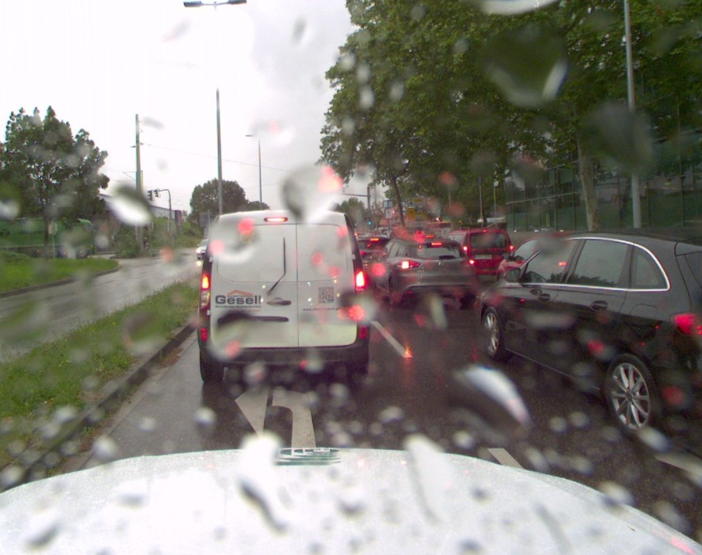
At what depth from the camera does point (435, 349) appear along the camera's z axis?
11735 millimetres

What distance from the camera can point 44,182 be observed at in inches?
1219

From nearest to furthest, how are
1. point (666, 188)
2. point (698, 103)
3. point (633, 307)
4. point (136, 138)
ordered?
1. point (633, 307)
2. point (698, 103)
3. point (666, 188)
4. point (136, 138)

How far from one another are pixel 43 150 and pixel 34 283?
37.6 feet

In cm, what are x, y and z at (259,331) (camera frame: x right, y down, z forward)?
(-91, 50, 556)

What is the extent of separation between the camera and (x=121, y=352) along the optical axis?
6337 mm

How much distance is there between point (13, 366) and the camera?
536 cm

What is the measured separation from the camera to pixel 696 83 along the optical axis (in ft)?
55.0

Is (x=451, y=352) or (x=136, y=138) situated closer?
(x=451, y=352)

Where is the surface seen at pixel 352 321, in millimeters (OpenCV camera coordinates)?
(-25, 406, 5710)

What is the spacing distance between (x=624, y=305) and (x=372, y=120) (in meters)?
28.7

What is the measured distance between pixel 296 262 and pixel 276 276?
247mm

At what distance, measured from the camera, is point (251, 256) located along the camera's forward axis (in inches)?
218

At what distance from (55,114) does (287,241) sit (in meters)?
30.3

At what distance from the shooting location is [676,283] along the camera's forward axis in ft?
13.7

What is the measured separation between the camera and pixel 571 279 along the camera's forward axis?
5.56 metres

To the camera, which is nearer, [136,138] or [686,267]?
[686,267]

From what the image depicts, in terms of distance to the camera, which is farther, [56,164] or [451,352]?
[56,164]

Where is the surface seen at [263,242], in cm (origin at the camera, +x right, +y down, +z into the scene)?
(-89, -35, 558)

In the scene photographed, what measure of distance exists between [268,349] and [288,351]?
0.20 m

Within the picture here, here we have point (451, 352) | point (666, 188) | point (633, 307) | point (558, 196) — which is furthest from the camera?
point (666, 188)

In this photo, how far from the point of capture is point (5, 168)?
2860 centimetres

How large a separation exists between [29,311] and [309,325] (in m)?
10.6
